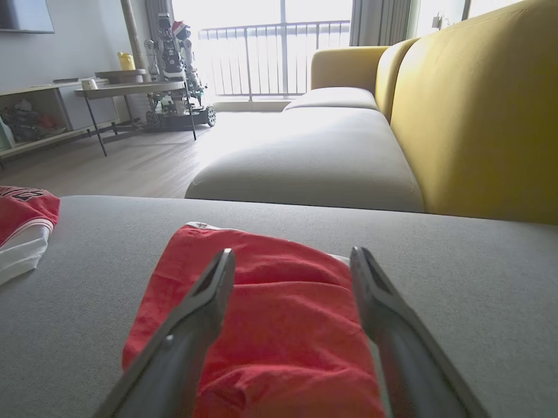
<question>Can you tell me which is farther away, the spot at (186,266) or the spot at (456,35)?</question>
<answer>the spot at (456,35)</answer>
<question>Need depth of the spot at (499,366) from the camera. Roughly is fine.</question>
<answer>19 cm</answer>
<question>What depth does the camera see the spot at (150,112) at? Roughly is fine.</question>
<answer>304 cm</answer>
<question>Hey, which is nearer the camera, the spot at (545,232) or the spot at (148,83)?</question>
<answer>the spot at (545,232)</answer>
<question>Depth of the spot at (349,68) from the viewer? Roughly is fine.</question>
<answer>263 cm</answer>
